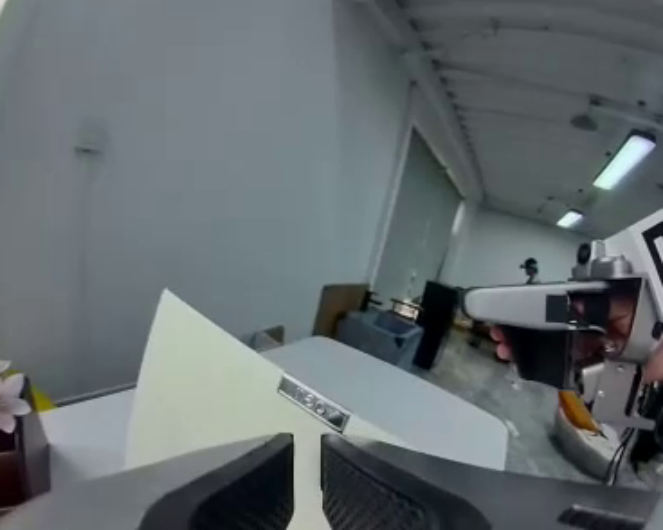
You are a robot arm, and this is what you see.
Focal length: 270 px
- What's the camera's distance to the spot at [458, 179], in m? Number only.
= 3.95
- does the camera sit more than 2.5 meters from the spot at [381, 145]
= no
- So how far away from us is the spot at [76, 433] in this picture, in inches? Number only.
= 10
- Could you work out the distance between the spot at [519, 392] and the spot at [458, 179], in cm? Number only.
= 311
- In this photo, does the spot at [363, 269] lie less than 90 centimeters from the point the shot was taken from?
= no
